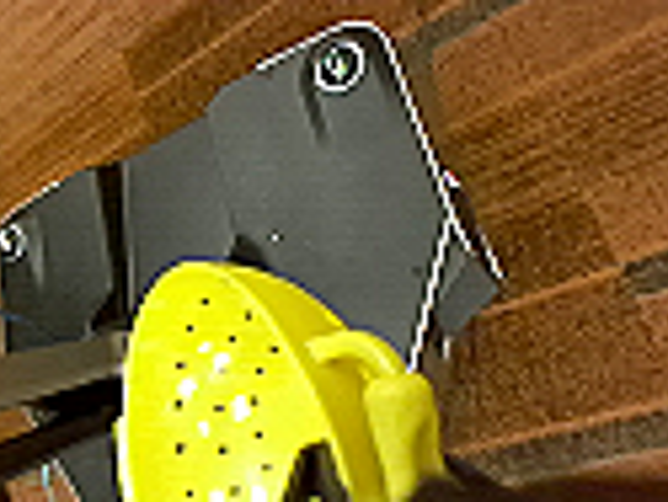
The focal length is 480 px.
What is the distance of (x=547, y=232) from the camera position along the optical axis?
2.303 ft

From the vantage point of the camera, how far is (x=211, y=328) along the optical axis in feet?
0.650

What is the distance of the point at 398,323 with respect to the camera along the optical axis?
455 millimetres

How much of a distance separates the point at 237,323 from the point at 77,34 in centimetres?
106.6

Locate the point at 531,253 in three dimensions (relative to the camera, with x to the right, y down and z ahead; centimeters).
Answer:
(27.9, 0.4, 70.7)

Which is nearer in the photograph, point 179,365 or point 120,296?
point 179,365

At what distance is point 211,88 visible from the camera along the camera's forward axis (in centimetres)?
88.0

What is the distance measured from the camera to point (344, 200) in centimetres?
48.3

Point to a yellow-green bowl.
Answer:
(227, 387)

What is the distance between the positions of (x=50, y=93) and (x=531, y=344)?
106.9 cm

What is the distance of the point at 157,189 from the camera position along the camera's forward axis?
61.2 cm

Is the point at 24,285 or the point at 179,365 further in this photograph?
the point at 24,285

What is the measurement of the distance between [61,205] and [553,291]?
2.261 ft

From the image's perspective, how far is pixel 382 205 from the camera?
18.50 inches

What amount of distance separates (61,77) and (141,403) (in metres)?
1.063

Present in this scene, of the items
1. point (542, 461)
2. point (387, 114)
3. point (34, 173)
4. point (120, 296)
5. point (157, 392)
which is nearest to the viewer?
point (157, 392)

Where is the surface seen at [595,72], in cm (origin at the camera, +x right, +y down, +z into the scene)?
(35.6, -24.5, 68.7)

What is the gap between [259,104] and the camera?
0.523m
